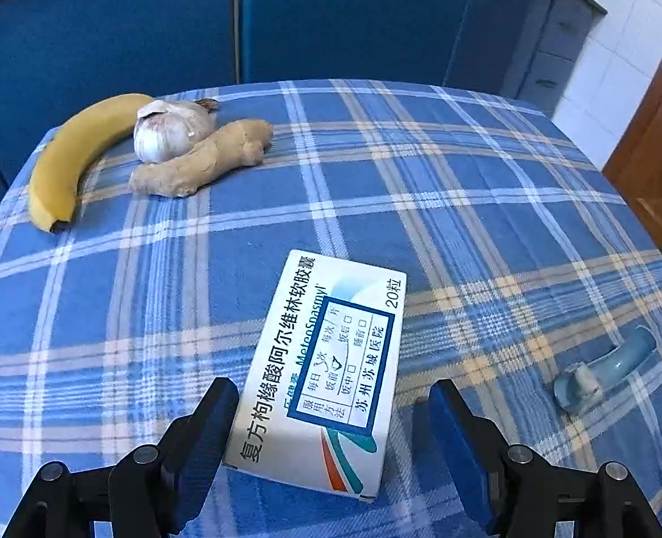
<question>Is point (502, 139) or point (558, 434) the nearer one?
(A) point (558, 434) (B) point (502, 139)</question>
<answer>A</answer>
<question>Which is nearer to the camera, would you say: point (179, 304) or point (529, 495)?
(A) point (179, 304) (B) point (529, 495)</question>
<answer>B</answer>
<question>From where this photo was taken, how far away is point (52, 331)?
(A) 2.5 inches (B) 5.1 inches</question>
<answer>B</answer>
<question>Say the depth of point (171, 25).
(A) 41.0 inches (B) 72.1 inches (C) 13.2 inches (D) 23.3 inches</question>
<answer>C</answer>
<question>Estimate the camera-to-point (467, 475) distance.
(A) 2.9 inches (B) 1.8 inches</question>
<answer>A</answer>
